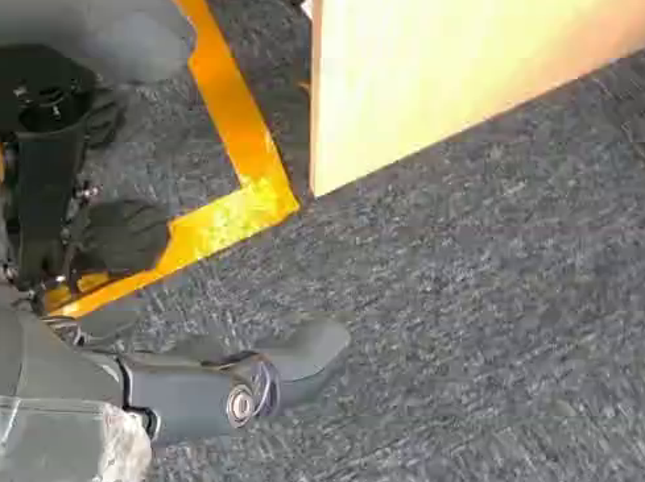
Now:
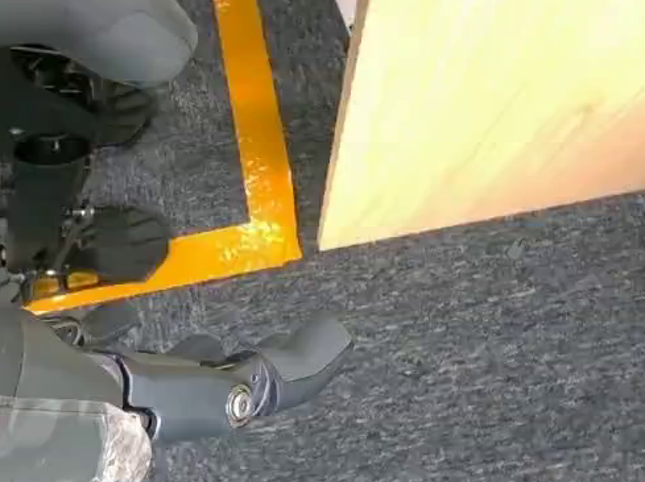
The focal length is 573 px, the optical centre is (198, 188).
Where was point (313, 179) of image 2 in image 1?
[291, 133]
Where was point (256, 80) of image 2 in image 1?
[214, 55]
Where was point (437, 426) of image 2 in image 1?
[468, 332]
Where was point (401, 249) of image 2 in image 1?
[392, 177]
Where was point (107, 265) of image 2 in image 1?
[113, 260]
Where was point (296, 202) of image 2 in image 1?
[281, 157]
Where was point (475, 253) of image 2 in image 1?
[460, 164]
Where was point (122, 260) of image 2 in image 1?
[126, 252]
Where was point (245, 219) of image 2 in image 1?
[237, 185]
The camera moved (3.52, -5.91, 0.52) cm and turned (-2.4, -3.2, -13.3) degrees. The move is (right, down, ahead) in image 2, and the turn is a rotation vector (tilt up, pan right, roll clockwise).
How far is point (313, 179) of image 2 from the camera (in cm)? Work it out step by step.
Same point in image 1: (291, 133)
Lens distortion: small
With the camera's turn undone = (291, 133) rotated by (2.4, 3.2, 13.3) degrees = (338, 135)
Parallax in y = 135 − 179 = -44 px
Pixels from centre = 135 − 188 = -53 px
Depth = (focal length × move down − pixels from centre × move ahead) / parallax = (573 × (-5.91) − (-53) × 0.52) / (-44) = (-3386.43 − (-27.56)) / (-44) = -3358.87 / (-44) = 76.3 cm
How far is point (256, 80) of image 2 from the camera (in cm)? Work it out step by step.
Same point in image 1: (214, 55)
Lens distortion: small
With the camera's turn undone = (214, 55) rotated by (2.4, 3.2, 13.3) degrees = (280, 40)
Parallax in y = 40 − 80 = -40 px
Pixels from centre = 40 − 188 = -148 px
Depth = (focal length × move down − pixels from centre × move ahead) / parallax = (573 × (-5.91) − (-148) × 0.52) / (-40) = (-3386.43 − (-76.96)) / (-40) = -3309.47 / (-40) = 82.7 cm
